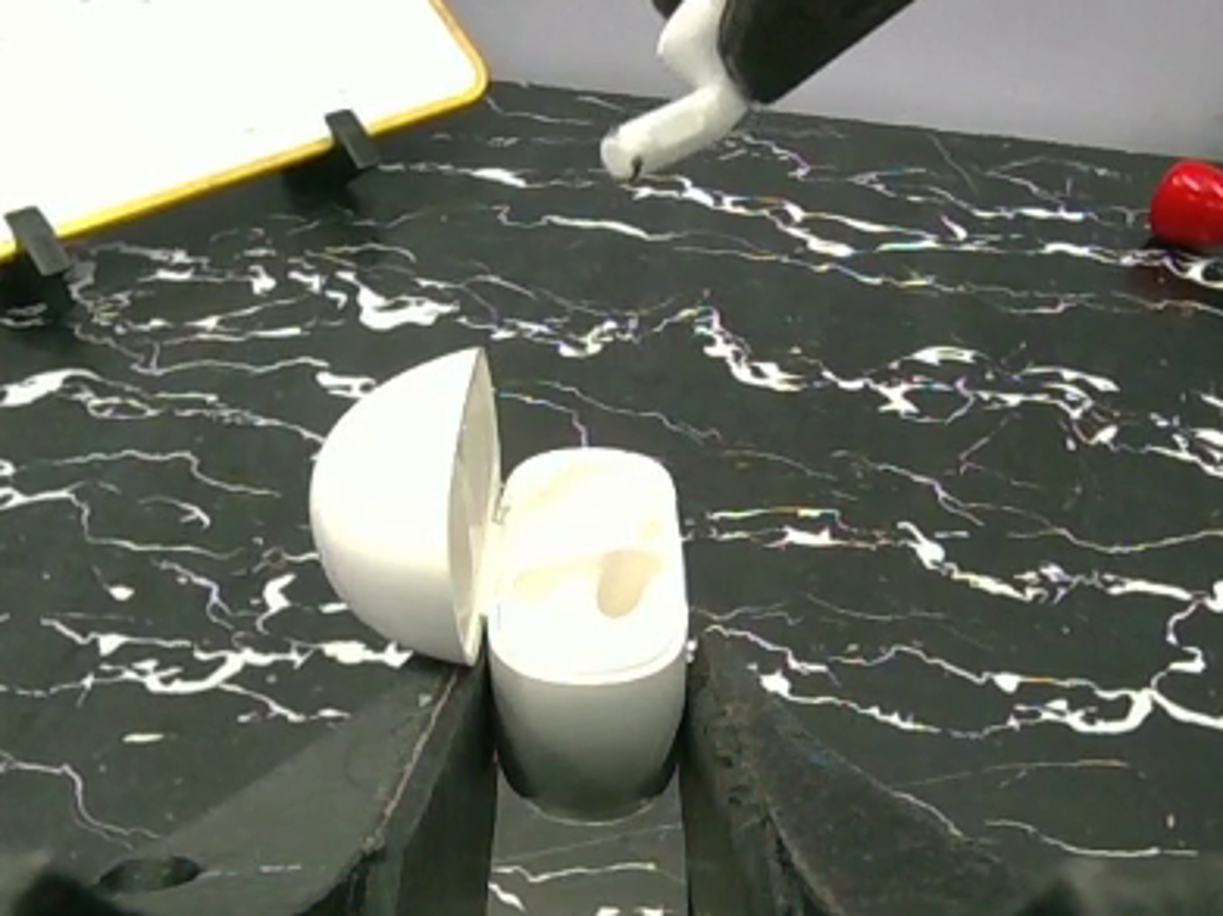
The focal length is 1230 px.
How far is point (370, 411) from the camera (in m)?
0.131
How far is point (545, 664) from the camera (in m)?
0.118
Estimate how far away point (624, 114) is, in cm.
64.7
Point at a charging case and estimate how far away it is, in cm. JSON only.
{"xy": [545, 570], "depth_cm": 12.9}
